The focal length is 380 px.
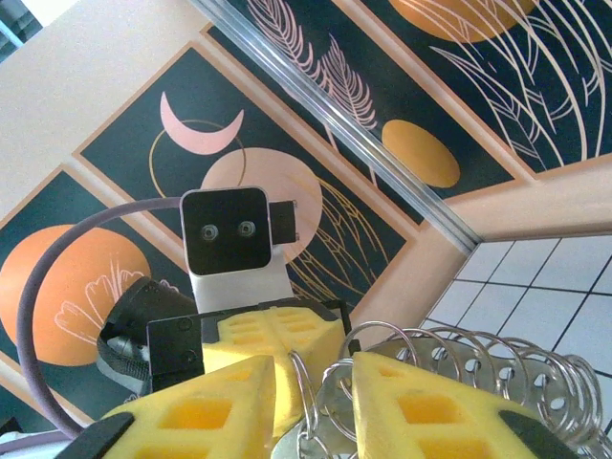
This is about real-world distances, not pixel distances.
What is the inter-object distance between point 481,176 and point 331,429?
0.645 m

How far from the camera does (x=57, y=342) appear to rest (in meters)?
0.682

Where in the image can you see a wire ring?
[302, 388]

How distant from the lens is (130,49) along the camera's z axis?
29.09 inches

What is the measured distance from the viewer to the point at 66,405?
0.678m

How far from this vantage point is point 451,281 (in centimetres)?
77.7

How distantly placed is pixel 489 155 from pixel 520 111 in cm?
11.4

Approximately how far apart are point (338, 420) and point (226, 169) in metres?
0.705

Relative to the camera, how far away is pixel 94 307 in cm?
69.9

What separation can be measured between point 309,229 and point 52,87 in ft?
1.841

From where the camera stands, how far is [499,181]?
63.2 centimetres

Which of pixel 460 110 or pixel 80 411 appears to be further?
pixel 80 411

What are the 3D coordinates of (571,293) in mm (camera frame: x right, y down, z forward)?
(356, 80, 501)

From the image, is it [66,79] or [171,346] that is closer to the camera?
[171,346]

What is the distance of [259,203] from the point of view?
187 millimetres

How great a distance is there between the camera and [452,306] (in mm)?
710

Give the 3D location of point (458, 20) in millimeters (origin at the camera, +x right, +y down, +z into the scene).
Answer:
(182, -254, 447)

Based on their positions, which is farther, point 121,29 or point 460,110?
point 121,29
